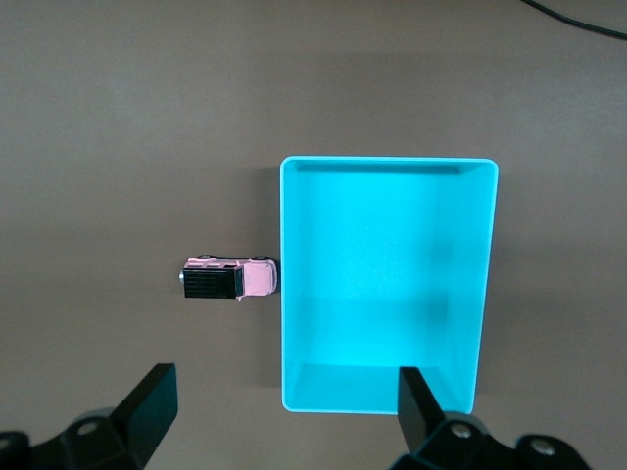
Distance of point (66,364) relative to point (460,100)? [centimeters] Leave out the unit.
70.5
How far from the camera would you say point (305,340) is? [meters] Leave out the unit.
0.562
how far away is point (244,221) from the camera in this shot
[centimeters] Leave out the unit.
53.7
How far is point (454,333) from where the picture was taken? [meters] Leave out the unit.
0.501
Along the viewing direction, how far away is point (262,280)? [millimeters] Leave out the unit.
510
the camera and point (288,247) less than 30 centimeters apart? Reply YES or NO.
NO
